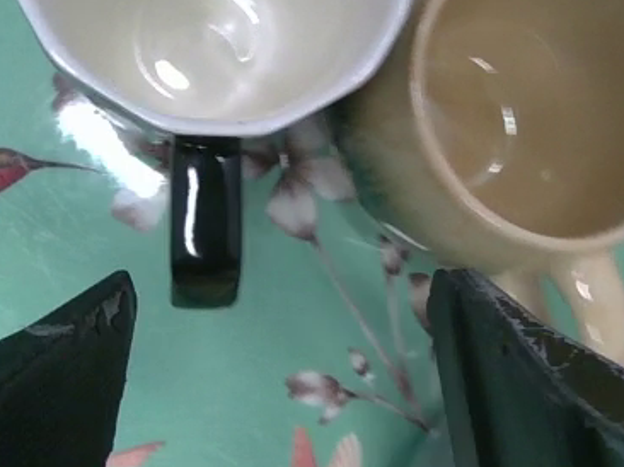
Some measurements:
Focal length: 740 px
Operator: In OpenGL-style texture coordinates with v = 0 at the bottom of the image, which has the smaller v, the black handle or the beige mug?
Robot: the black handle
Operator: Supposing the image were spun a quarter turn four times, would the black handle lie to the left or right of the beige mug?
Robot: left
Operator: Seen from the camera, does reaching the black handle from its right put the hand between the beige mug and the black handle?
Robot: yes
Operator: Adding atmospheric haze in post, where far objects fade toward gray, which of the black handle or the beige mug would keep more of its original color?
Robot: the black handle
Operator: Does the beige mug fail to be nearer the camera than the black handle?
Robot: yes
